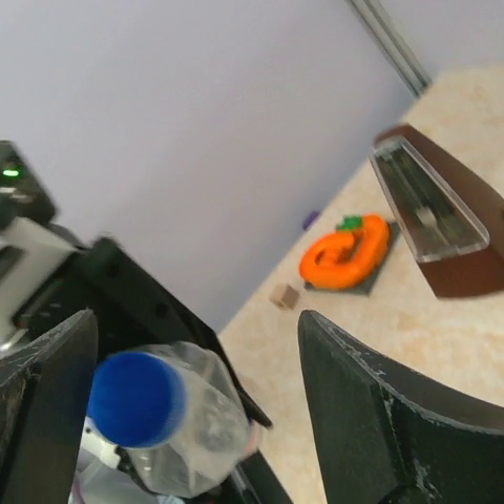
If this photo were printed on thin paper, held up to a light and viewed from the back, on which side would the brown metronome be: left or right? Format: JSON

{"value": "left"}

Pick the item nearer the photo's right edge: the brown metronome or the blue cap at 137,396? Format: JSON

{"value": "the brown metronome"}

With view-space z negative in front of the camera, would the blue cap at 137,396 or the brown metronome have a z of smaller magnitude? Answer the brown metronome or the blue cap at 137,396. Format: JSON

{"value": "the blue cap"}

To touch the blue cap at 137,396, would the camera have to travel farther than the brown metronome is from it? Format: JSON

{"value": "no"}

